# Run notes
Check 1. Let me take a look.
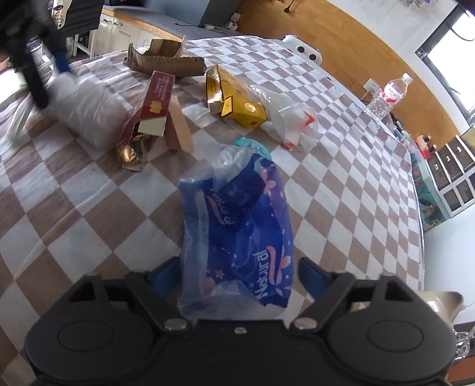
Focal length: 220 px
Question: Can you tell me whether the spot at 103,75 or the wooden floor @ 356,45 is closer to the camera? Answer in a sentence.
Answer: It's the spot at 103,75.

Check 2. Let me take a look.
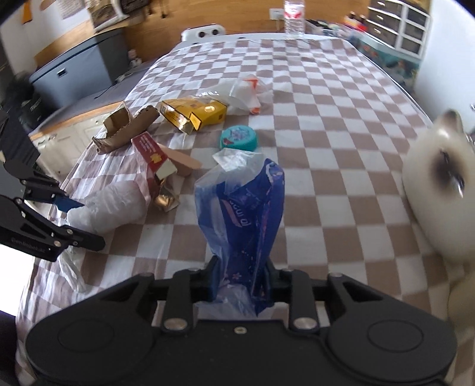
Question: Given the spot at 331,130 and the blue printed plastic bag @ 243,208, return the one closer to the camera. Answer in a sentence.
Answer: The blue printed plastic bag @ 243,208 is closest.

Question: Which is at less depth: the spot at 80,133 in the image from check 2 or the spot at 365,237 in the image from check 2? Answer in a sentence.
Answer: The spot at 365,237 in the image from check 2 is closer to the camera.

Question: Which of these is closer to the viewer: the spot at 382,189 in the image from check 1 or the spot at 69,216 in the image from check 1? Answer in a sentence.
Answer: I'd say the spot at 69,216 in the image from check 1.

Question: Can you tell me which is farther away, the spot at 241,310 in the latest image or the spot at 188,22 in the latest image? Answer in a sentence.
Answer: My answer is the spot at 188,22 in the latest image.

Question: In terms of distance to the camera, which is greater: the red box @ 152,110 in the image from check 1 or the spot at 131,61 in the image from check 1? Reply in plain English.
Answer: The spot at 131,61 in the image from check 1, I'd say.

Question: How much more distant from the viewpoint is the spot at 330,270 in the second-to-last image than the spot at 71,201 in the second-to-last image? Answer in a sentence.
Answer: My estimate is 81 mm.

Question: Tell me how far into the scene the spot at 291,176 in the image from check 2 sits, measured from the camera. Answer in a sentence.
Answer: I'd estimate 251 mm.

